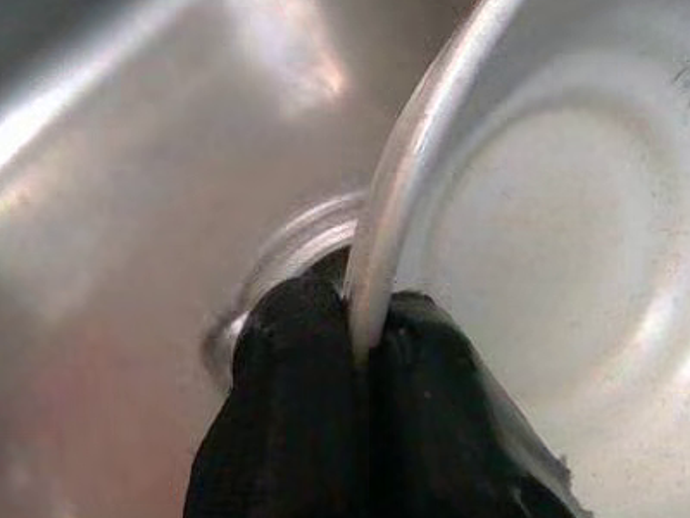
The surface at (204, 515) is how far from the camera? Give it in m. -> Somewhere near 0.06 m.
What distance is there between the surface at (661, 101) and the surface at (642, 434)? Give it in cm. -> Best guess: 7 cm.
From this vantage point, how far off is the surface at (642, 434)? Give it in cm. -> 15 cm, roughly.
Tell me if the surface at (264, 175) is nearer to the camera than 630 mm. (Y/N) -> Y
